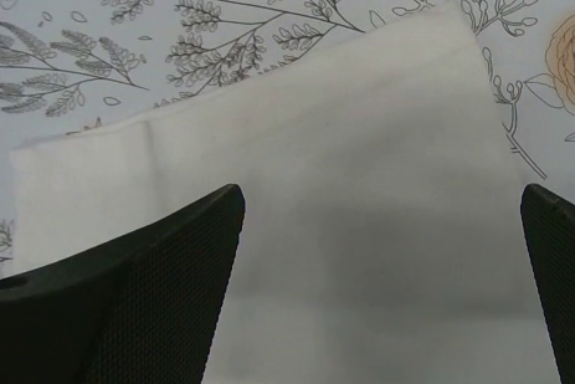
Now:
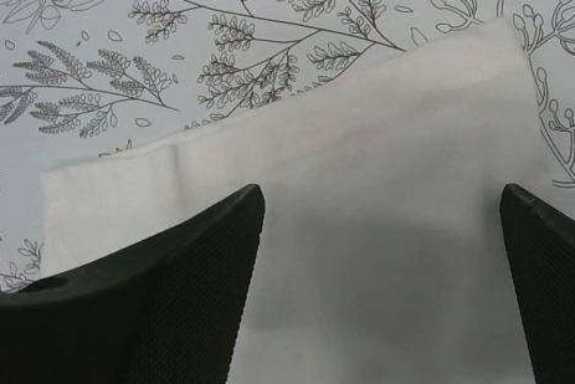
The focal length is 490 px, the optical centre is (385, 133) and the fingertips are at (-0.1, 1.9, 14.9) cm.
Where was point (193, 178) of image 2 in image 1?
[166, 152]
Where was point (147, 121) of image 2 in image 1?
[116, 99]
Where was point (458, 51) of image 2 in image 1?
[414, 32]
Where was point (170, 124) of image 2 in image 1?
[140, 103]
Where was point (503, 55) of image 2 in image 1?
[454, 36]
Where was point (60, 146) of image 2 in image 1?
[26, 125]
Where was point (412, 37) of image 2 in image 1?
[371, 20]
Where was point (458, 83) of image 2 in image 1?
[414, 61]
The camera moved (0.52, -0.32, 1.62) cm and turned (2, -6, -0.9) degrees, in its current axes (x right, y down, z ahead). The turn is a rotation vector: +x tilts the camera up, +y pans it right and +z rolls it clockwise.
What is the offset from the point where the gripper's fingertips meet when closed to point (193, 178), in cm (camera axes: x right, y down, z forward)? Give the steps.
In image 1: (166, 152)
Lens distortion: small
Without the rotation = (166, 152) rotated by (-2, 6, 0.9) degrees = (224, 165)
Disparity in x = 224 - 193 = 31 px
Pixels from centre = 224 - 385 = -161 px
Depth = (focal length · move right - pixels from centre · move ahead) / disparity = (490 · 0.52 - (-161) · 1.62) / 31 = (254.8 - (-260.82)) / 31 = 515.62 / 31 = 16.6 cm
Right of the camera = (x - centre x) · depth / focal length = (193 - 385) · 16.6 / 490 = -6.5 cm
Down from the camera = (y - centre y) · depth / focal length = (178 - 133) · 16.6 / 490 = 1.5 cm
From the fingertips = (right, down, depth) - fingertips = (-6.5, 1.5, 16.6) - (-0.1, 1.9, 14.9) = (-6.4, -0.4, 1.7) cm
Between the fingers? no
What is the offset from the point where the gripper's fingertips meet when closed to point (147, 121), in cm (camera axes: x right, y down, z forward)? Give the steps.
In image 1: (116, 99)
Lens distortion: small
Without the rotation = (116, 99) rotated by (-2, 6, 0.9) degrees = (180, 114)
Disparity in x = 180 - 147 = 33 px
Pixels from centre = 180 - 385 = -205 px
Depth = (focal length · move right - pixels from centre · move ahead) / disparity = (490 · 0.52 - (-205) · 1.62) / 33 = (254.8 - (-332.1)) / 33 = 586.9 / 33 = 17.8 cm
Right of the camera = (x - centre x) · depth / focal length = (147 - 385) · 17.8 / 490 = -8.6 cm
Down from the camera = (y - centre y) · depth / focal length = (121 - 133) · 17.8 / 490 = -0.4 cm
From the fingertips = (right, down, depth) - fingertips = (-8.6, -0.4, 17.8) - (-0.1, 1.9, 14.9) = (-8.5, -2.3, 2.9) cm
Between the fingers? no
